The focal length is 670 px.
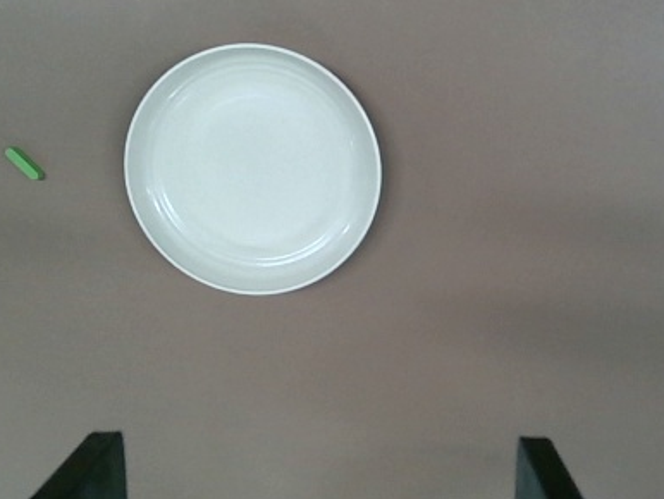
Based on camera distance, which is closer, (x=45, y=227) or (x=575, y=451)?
(x=45, y=227)

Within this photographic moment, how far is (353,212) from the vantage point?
538 millimetres

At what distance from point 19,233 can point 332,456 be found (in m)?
0.34

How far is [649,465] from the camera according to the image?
2.005 feet

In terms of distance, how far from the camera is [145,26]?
512 mm

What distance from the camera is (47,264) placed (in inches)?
22.90

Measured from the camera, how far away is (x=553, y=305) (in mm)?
566

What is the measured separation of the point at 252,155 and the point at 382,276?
14.8 cm

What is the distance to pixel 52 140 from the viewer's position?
54.6cm

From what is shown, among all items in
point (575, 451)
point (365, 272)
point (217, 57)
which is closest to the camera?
point (217, 57)

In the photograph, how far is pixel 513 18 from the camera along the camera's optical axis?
492mm

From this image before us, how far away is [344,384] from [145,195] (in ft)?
0.78

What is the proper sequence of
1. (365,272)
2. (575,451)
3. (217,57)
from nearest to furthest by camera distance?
(217,57) → (365,272) → (575,451)

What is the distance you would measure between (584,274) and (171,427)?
0.39 meters

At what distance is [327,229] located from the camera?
1.804 ft

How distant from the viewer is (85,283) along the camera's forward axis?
586mm

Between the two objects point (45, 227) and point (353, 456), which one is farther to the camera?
point (353, 456)

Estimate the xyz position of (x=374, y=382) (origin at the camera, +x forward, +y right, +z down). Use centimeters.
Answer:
(60.0, 3.8, 11.8)

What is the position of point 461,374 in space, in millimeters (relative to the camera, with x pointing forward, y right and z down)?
(592, 116, 110)

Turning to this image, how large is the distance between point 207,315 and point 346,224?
0.492 feet

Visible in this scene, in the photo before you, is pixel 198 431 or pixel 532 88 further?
pixel 198 431

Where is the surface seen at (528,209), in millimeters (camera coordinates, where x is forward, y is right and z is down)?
(540, 163, -33)

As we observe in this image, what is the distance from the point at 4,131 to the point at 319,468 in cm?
40.1
